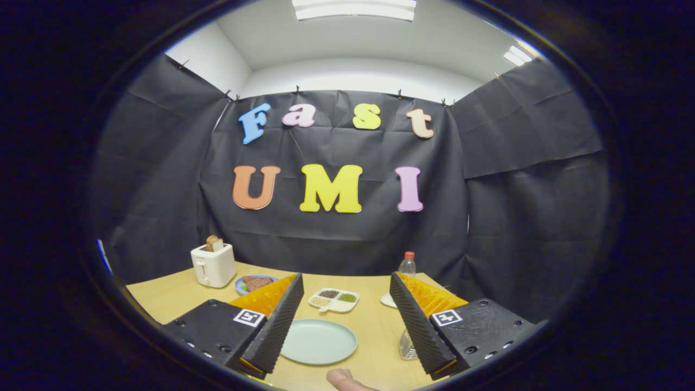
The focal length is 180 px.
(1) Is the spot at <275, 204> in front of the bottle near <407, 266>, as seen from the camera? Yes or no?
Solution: no
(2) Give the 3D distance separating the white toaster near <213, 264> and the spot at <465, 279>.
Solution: 50.4 inches
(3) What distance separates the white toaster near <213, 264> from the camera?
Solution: 16.2 inches
